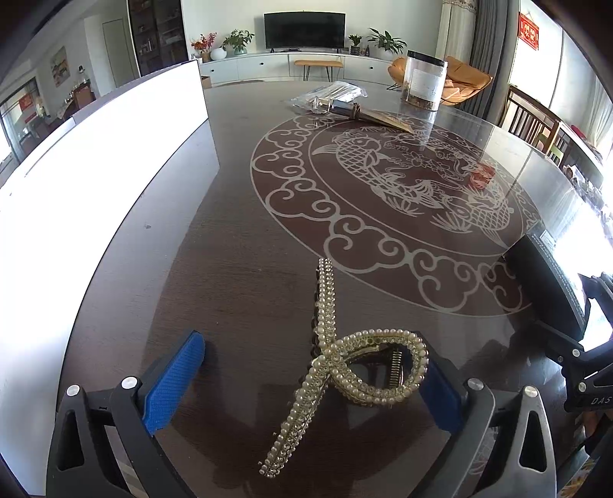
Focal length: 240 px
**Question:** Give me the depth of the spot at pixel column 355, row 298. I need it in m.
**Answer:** 0.123 m

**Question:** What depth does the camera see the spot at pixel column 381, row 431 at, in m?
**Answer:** 0.084 m

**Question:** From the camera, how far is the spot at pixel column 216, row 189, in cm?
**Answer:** 17.6 cm

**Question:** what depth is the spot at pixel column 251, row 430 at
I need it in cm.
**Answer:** 8.6 cm

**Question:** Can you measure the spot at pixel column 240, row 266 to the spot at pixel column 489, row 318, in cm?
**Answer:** 15.9 cm

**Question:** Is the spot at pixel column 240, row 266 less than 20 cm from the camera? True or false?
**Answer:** true

